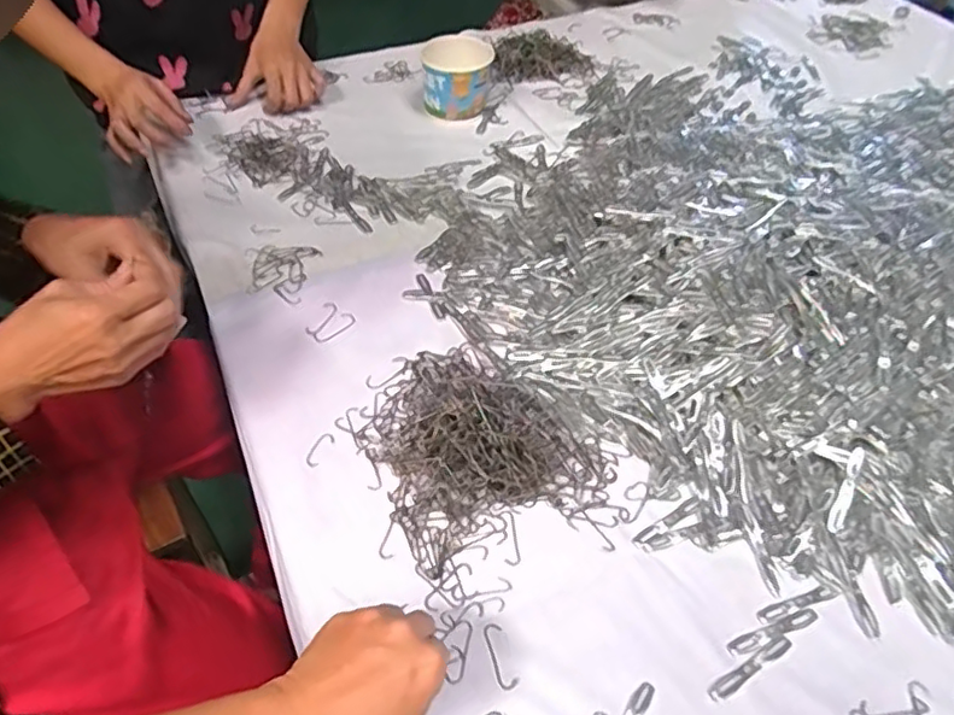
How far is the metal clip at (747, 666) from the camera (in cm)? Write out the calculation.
Edge pixels: (711, 697), (788, 638)
Actual size ≈ 6.4 cm
Size in the image = sqrt((788 - 711)^2 + (697 - 638)^2) = 97 px
Focal length ≈ 700 px
Distance = focal length * actual size / size in the image = 700 * 6.4 / 97 = 46.2 cm
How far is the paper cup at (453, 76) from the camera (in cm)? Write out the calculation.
Edge pixels: (459, 33), (459, 120)
Actual size ≈ 11.3 cm
Size in the image = 120 - 33 = 87 px
Distance = focal length * actual size / size in the image = 700 * 11.3 / 87 = 90.9 cm
